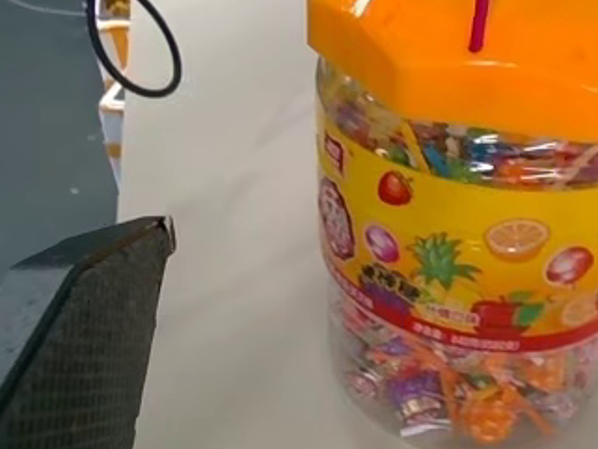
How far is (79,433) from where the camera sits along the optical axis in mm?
74

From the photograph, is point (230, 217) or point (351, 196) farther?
point (230, 217)

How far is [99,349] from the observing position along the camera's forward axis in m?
0.079

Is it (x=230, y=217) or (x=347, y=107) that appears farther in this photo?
(x=230, y=217)

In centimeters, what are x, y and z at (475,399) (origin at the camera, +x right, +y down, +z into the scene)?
(7.2, 7.2, 29.7)

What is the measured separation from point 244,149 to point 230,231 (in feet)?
0.252

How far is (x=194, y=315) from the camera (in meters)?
0.391

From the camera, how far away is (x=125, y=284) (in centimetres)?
8.7

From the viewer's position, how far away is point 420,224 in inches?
9.58

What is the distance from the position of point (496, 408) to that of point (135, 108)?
0.335 m

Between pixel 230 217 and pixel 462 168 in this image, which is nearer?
pixel 462 168

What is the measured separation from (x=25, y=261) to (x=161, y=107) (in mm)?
459

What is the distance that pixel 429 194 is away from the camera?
0.234 m

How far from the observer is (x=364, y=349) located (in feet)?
1.040

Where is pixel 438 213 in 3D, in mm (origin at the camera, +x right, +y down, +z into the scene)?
(45, -4, 236)

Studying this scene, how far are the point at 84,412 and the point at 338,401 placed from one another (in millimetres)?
289

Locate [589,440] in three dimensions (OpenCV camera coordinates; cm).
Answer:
(13.2, 9.9, 32.4)

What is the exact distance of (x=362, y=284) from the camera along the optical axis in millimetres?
283

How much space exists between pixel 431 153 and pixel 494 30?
0.145ft

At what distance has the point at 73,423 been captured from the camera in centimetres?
7.4

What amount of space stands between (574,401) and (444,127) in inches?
6.22
